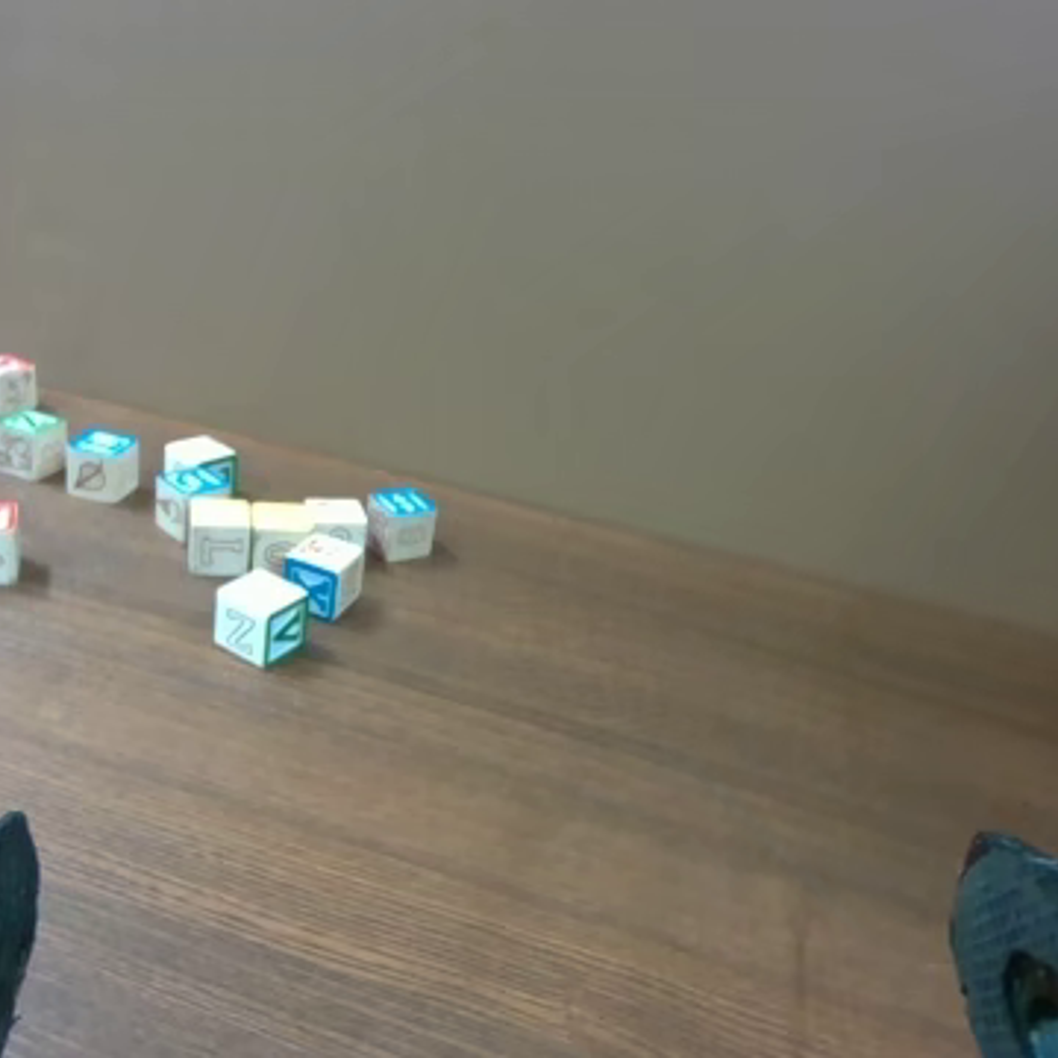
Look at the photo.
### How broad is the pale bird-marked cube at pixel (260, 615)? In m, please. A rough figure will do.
About 0.04 meters, judging by the image.

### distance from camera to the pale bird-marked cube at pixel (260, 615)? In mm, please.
About 420 millimeters.

